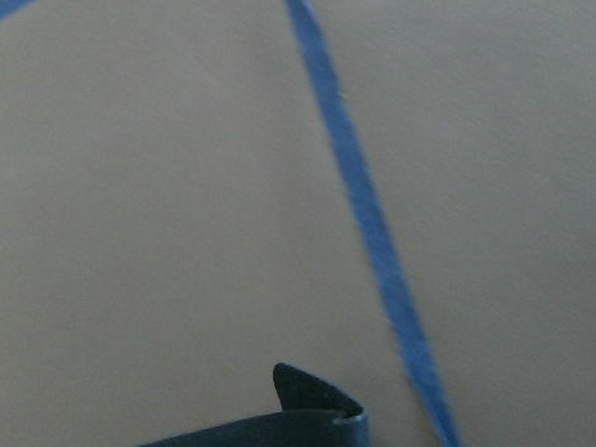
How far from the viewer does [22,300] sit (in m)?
0.26

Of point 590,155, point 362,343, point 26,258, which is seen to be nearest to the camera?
point 590,155

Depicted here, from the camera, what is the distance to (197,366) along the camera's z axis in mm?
228

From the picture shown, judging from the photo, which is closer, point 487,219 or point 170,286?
point 487,219

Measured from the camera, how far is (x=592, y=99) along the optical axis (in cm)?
17.7

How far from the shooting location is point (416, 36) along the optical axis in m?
0.19

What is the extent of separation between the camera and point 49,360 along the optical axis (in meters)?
0.26

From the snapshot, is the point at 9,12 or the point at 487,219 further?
the point at 9,12

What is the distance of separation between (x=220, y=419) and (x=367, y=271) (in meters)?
0.08

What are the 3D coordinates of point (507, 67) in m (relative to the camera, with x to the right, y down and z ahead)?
(0.066, -0.049, 0.183)

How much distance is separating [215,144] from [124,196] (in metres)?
0.05

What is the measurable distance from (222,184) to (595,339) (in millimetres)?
135

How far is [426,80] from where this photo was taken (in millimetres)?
192

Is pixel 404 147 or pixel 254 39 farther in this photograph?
pixel 254 39

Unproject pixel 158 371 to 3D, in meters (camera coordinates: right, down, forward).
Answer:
(-0.054, 0.057, 0.234)

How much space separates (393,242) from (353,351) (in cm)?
3.9

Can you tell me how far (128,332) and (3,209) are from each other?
83 millimetres

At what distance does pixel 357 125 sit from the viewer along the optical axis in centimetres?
20.2

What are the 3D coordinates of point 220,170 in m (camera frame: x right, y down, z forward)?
(-0.029, -0.020, 0.225)

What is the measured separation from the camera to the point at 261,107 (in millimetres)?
215

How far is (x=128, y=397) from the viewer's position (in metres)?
0.24

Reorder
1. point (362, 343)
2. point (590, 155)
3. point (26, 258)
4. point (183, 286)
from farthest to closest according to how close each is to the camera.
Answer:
point (26, 258)
point (183, 286)
point (362, 343)
point (590, 155)

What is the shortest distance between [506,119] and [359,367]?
0.09m
